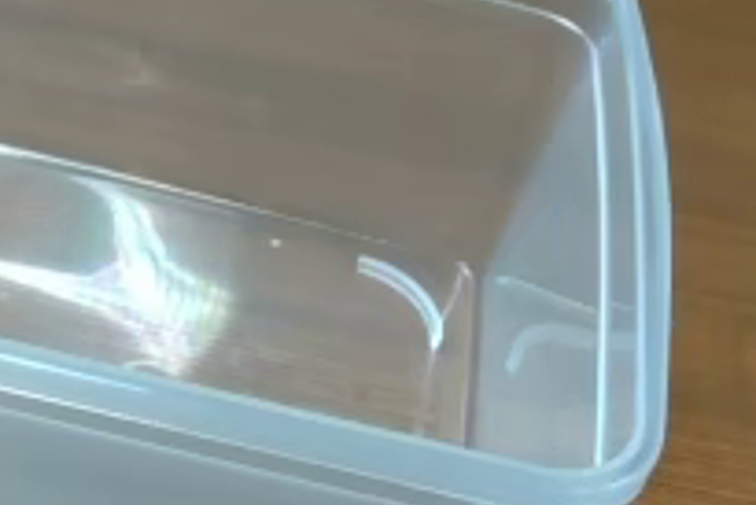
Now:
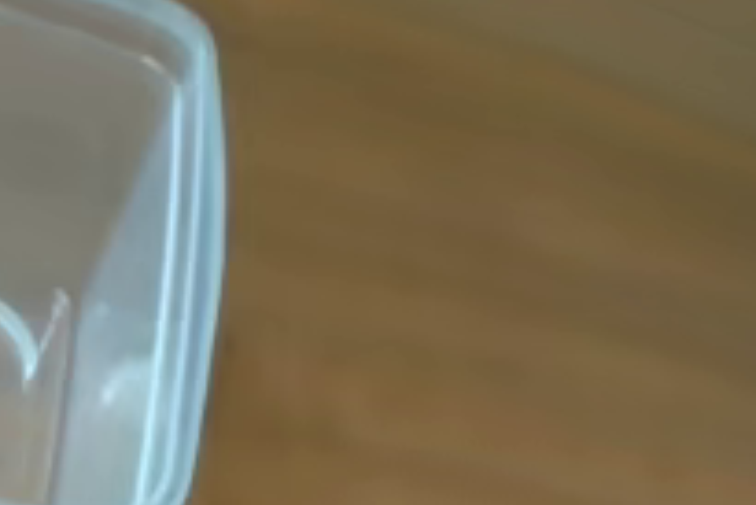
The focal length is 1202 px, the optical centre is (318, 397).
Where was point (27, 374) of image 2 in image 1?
[434, 343]
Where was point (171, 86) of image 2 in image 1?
[586, 43]
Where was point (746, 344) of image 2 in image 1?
out of view
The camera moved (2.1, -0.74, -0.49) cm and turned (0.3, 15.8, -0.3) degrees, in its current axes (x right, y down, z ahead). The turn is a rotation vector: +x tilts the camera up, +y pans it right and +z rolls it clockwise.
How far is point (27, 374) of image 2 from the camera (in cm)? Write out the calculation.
In image 1: (434, 343)
Lens distortion: small
With the camera's turn undone = (434, 343) rotated by (-0.3, -15.8, 0.3) degrees = (100, 348)
Parallax in x = 100 - 27 = 73 px
Pixels from centre = 100 - 318 = -218 px
Depth = (focal length × move right - pixels from centre × move ahead) / parallax = (1202 × 2.1 - (-218) × (-0.49)) / 73 = (2524.2 - 106.82) / 73 = 2417.38 / 73 = 33.1 cm
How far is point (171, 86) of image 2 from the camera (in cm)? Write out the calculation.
In image 1: (586, 43)
Lens distortion: small
With the camera's turn undone = (586, 43) rotated by (-0.3, -15.8, 0.3) degrees = (252, 58)
Parallax in x = 252 - 171 = 81 px
Pixels from centre = 252 - 318 = -66 px
Depth = (focal length × move right - pixels from centre × move ahead) / parallax = (1202 × 2.1 - (-66) × (-0.49)) / 81 = (2524.2 - 32.34) / 81 = 2491.86 / 81 = 30.8 cm
